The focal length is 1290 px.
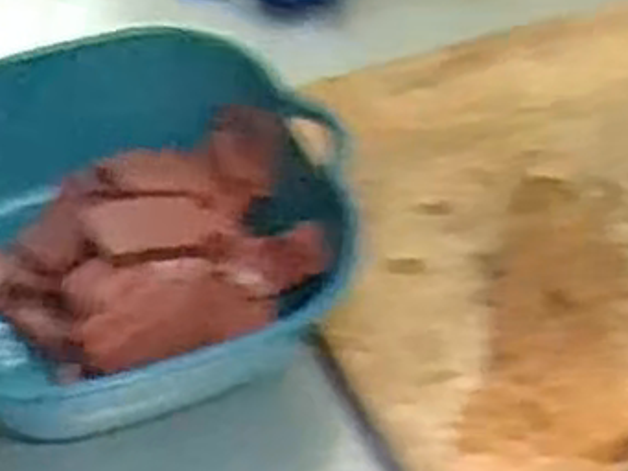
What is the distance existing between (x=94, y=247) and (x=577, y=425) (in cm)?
27.2

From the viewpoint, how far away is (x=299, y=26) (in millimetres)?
992

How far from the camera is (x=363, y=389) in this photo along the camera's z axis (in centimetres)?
71.2

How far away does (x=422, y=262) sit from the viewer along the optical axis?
30.98 inches

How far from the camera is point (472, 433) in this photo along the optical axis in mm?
694

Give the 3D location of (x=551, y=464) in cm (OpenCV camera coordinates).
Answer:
(12.2, 11.8, 67.6)

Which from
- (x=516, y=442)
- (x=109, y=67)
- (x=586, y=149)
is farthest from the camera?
(x=586, y=149)

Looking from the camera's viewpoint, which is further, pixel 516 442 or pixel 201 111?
pixel 201 111

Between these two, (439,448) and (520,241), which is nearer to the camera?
(439,448)

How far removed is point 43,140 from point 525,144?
30.4 centimetres

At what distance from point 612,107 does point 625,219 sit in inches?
3.53

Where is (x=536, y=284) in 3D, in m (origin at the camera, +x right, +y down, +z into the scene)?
(0.131, 0.029, 0.781)

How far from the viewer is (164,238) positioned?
708mm

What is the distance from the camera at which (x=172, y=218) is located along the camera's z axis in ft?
2.344

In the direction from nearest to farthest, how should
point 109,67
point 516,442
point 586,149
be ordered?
point 516,442
point 109,67
point 586,149

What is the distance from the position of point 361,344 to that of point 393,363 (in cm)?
2.0

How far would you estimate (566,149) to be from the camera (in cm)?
83.9

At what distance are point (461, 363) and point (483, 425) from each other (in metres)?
0.040

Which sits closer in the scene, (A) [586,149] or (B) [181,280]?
(B) [181,280]

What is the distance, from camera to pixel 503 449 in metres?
0.685

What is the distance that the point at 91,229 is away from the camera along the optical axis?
692mm

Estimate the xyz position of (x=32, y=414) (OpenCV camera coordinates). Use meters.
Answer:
(-0.157, 0.100, 0.708)

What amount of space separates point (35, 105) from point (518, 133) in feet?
1.000
